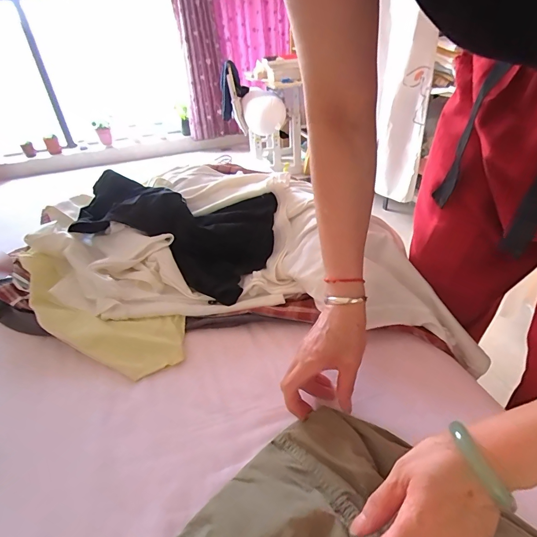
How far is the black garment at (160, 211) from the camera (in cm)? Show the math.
Edge pixels: (99, 177), (267, 259)
Real size ≈ 35.3 cm
Size in the image = sqrt((267 - 99)^2 + (259 - 177)^2) = 187 px
Focal length ≈ 350 px
Depth = focal length * real size / size in the image = 350 * 35.3 / 187 = 66.1 cm
